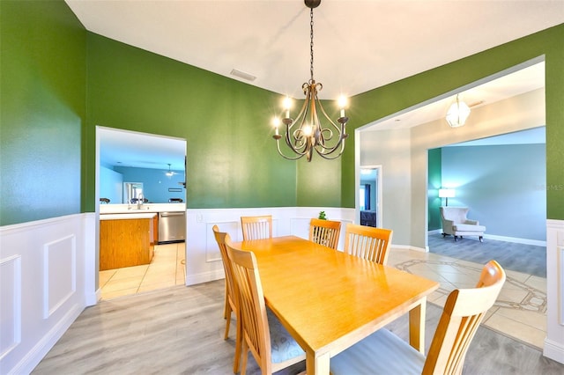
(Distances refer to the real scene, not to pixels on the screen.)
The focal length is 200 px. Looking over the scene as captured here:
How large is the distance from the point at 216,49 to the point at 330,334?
2917 millimetres

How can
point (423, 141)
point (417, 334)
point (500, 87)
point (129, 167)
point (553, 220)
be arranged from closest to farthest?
point (417, 334) < point (553, 220) < point (500, 87) < point (423, 141) < point (129, 167)

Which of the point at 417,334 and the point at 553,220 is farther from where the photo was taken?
the point at 553,220

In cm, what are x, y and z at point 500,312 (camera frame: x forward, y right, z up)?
(220, 237, -135)

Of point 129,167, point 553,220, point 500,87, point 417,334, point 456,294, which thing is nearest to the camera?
point 456,294

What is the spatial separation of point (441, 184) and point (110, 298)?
8329 millimetres

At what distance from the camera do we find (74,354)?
1.58m

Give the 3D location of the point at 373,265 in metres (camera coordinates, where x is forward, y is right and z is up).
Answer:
(1.47, 0.66, -0.57)

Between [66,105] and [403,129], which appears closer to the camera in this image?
[66,105]

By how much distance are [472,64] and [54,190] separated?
4.25 metres

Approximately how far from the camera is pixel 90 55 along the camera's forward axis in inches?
89.6

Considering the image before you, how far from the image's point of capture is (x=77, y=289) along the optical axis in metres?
2.08

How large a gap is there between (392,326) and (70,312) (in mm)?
3072

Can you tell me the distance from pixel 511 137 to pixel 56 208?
825 centimetres

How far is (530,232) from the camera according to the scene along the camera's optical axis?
5184 mm

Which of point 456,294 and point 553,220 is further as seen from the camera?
point 553,220

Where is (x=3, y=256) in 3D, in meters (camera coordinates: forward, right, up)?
(1.23, -1.68, -0.42)

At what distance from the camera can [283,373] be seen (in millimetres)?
1410

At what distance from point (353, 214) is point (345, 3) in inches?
107

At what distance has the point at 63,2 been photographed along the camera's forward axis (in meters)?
1.84

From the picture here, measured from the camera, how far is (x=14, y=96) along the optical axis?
134 centimetres

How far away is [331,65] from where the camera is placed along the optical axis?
2.65 m

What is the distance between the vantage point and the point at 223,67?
2785mm
